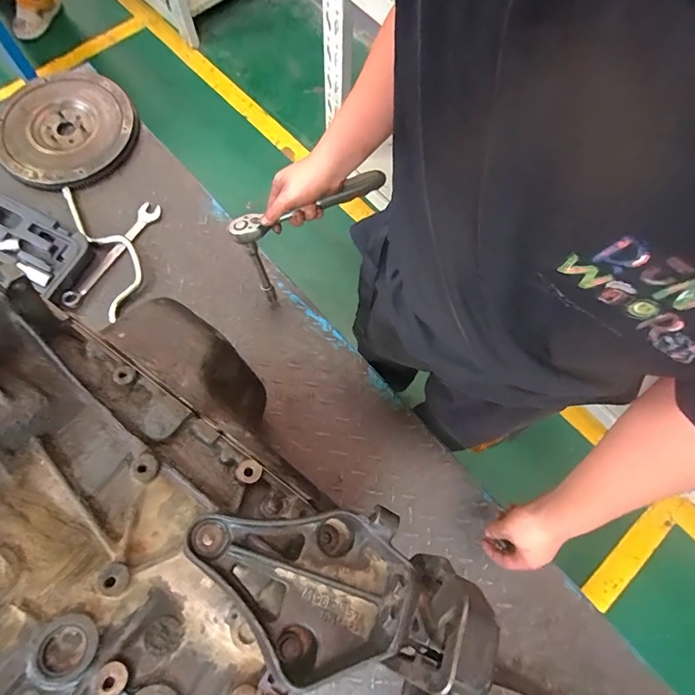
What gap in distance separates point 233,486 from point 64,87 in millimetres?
922

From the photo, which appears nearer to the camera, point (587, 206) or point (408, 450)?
point (587, 206)

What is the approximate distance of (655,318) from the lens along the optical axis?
25.9 centimetres

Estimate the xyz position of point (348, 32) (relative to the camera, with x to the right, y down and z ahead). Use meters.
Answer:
(0.004, -0.854, 1.127)

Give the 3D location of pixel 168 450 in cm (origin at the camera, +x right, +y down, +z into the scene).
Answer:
(-17.9, 10.3, 41.7)

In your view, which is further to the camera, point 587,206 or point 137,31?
point 137,31

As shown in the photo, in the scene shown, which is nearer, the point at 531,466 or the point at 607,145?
the point at 607,145

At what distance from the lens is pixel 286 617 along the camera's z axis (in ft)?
1.099

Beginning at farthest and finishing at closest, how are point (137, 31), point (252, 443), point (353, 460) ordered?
1. point (137, 31)
2. point (353, 460)
3. point (252, 443)

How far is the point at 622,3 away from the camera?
16.2cm

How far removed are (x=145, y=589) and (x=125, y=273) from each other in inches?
23.09

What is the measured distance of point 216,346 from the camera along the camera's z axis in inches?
20.23

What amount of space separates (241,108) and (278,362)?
1496mm

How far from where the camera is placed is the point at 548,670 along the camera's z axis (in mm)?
584

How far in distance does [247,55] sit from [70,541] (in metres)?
2.148

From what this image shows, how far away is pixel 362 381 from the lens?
72.0 centimetres

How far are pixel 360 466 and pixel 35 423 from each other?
0.439 meters

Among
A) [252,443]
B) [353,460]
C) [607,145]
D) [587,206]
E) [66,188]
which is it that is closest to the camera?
[607,145]

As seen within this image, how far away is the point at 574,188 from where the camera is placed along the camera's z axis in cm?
22.4

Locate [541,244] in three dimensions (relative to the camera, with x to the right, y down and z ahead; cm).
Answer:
(12.5, -6.6, 26.6)

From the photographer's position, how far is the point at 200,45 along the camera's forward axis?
1.817 m

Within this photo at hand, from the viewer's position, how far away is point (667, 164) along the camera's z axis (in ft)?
0.629

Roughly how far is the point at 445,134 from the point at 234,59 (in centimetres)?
205.1
